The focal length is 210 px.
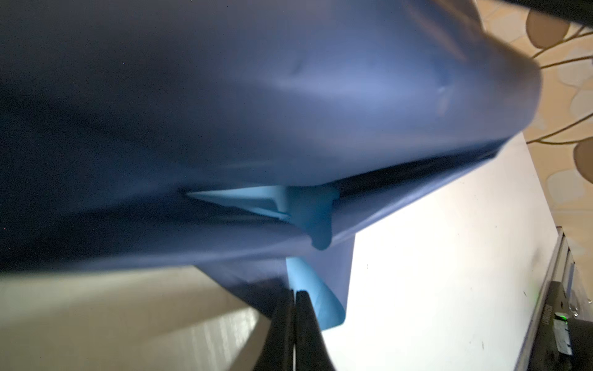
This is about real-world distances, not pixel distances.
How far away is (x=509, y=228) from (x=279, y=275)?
35.2 cm

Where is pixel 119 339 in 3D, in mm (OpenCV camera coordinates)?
(-58, 48, 68)

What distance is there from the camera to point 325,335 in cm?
10.7

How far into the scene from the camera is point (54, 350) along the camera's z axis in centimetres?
6.0

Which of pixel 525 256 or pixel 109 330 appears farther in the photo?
pixel 525 256

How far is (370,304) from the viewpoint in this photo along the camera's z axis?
126 millimetres

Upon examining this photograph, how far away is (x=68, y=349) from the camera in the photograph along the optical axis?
6.2cm

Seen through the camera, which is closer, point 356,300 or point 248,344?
point 248,344

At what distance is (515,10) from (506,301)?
0.577m

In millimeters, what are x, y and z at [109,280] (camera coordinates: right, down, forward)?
(-63, 30, 69)

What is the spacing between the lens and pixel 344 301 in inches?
4.52

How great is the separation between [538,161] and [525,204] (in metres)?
0.210

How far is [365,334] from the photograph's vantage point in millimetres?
120

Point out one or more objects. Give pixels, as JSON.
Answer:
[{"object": "paper", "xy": [256, 96]}]

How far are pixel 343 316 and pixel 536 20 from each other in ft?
2.261

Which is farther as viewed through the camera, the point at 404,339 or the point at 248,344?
the point at 404,339

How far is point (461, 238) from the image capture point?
20.5 cm

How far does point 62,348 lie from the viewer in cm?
6.1
